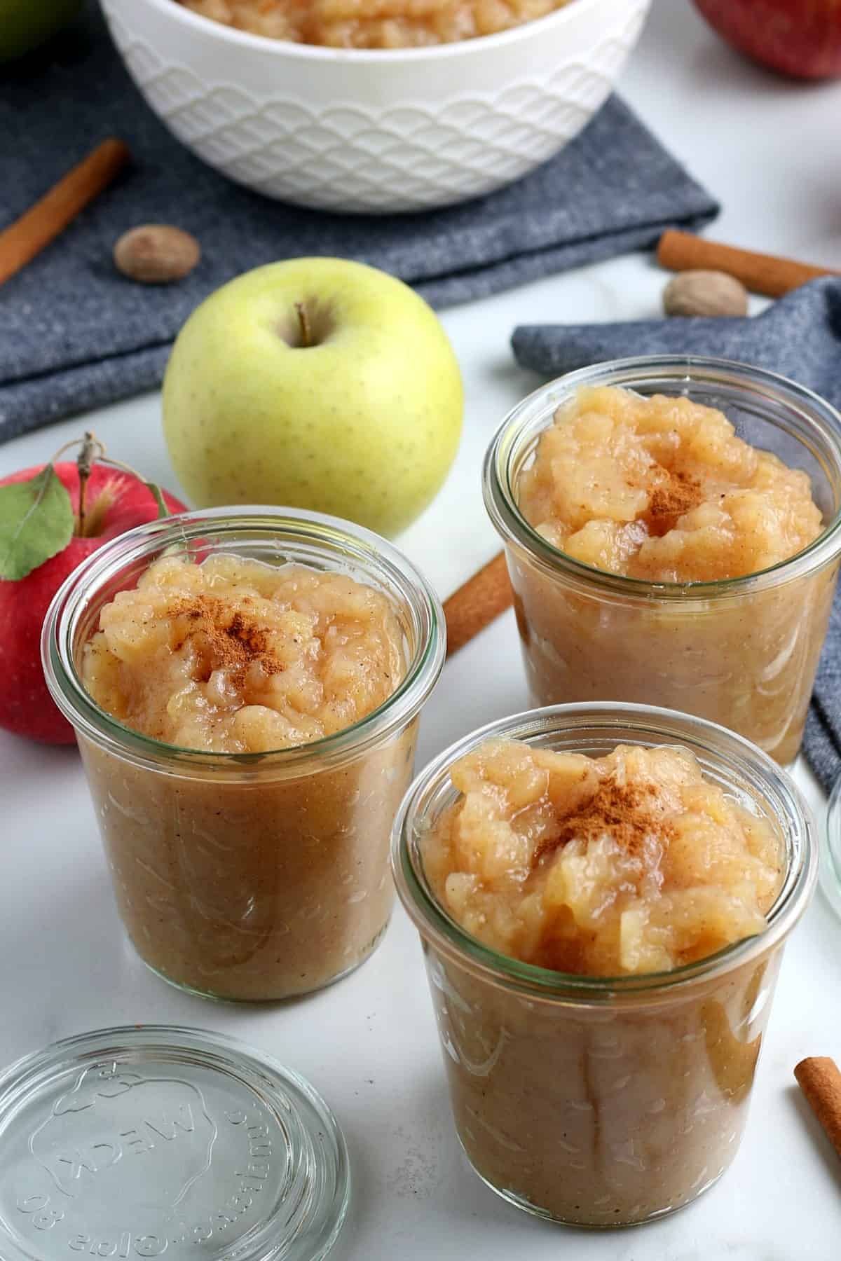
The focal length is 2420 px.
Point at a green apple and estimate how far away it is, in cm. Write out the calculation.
Position in the image: (315, 395)
Edges: (167, 377), (462, 412)
Apparent span = √((462 − 167)² + (412 − 377)²) = 297 px
True span ≈ 8.0 cm
Depth = focal length × true span ÷ apparent span = 2420 × 8.0 ÷ 297 = 65.2 cm
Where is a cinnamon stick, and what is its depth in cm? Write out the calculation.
Position in the image: (476, 603)
Edges: (446, 653), (504, 556)
Apparent span = √((504 − 446)² + (653 − 556)²) = 113 px
True span ≈ 3.0 cm
Depth = focal length × true span ÷ apparent span = 2420 × 3.0 ÷ 113 = 64.2 cm
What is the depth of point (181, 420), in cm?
66.0
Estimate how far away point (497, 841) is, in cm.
48.7
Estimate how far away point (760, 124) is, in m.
0.867
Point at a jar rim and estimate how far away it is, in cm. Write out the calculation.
Position in the image: (610, 728)
Edges: (395, 879), (811, 822)
Apparent span = √((811 − 395)² + (879 − 822)²) = 420 px
True span ≈ 8.5 cm
Depth = focal length × true span ÷ apparent span = 2420 × 8.5 ÷ 420 = 49.0 cm
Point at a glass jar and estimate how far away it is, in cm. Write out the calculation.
Position in the image: (604, 1040)
Edges: (582, 1222), (634, 707)
Apparent span = √((634 − 582)² + (1222 − 707)²) = 518 px
True span ≈ 10.4 cm
Depth = focal length × true span ÷ apparent span = 2420 × 10.4 ÷ 518 = 48.6 cm
